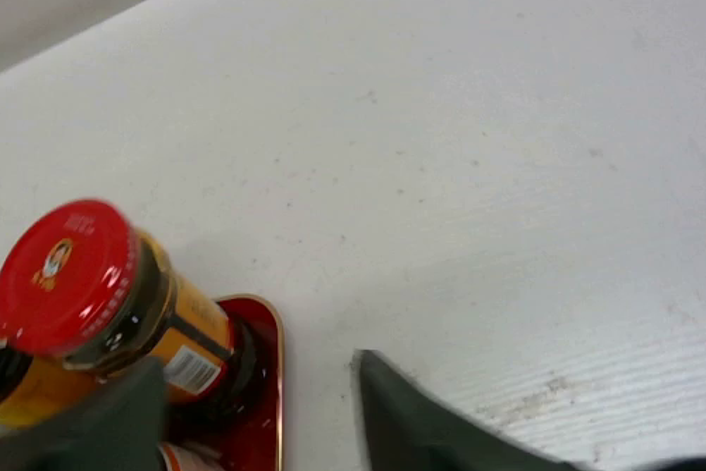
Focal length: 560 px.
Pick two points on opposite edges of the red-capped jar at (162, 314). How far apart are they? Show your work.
Real span ~ 12.5 cm
Edge pixels: (9, 255), (254, 350)
Apparent span = sqrt((254 - 9)**2 + (350 - 255)**2) = 263 px
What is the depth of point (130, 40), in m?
0.528
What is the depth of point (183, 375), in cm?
25.2
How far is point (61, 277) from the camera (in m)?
0.207
